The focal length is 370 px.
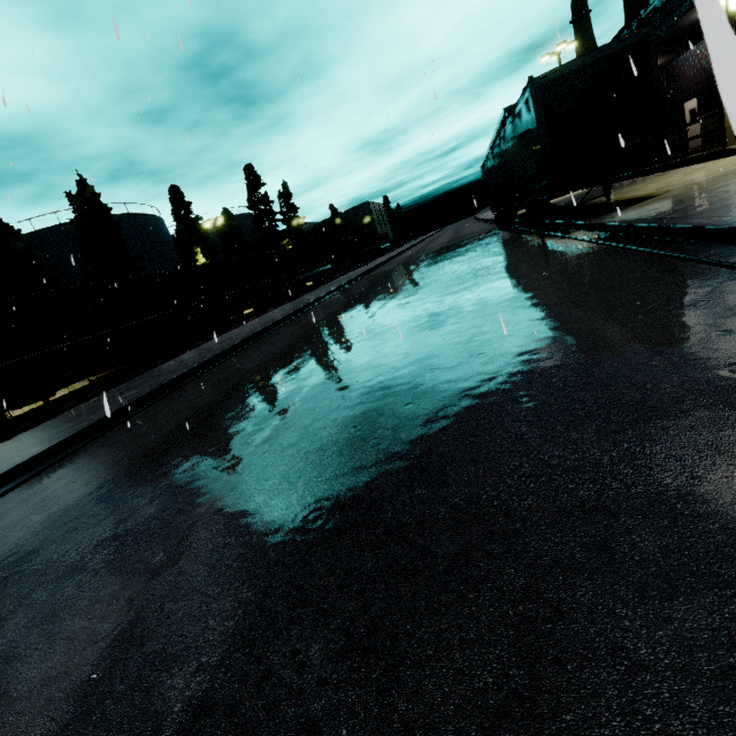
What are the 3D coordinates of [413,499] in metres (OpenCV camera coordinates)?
(0.29, 0.83, 2.33)

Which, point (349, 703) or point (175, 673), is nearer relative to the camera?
point (349, 703)

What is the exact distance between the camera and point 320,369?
20.8 feet

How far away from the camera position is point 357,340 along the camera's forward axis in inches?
293

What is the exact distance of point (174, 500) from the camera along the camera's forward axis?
3582 mm

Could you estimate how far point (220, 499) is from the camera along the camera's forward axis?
10.7 feet

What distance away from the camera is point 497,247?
1401 centimetres

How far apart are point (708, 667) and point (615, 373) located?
2.13m

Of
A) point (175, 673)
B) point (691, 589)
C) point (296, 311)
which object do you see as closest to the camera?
point (691, 589)

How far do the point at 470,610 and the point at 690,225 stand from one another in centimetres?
620

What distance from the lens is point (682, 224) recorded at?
534 centimetres

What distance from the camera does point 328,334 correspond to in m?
9.53

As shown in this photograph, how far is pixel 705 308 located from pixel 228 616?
443cm

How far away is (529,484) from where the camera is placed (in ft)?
6.86

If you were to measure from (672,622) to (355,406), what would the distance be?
316cm

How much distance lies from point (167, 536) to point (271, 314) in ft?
65.4

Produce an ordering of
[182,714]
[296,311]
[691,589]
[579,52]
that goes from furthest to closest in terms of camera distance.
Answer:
[579,52], [296,311], [182,714], [691,589]

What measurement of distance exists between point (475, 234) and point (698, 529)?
2999 centimetres

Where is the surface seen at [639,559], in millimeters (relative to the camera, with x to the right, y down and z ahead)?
(1104, 777, 1493)

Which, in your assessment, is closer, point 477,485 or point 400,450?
point 477,485

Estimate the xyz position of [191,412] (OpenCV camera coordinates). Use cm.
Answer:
(-329, 83, 686)

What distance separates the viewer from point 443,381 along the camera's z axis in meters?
3.93

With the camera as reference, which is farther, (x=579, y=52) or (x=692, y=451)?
(x=579, y=52)
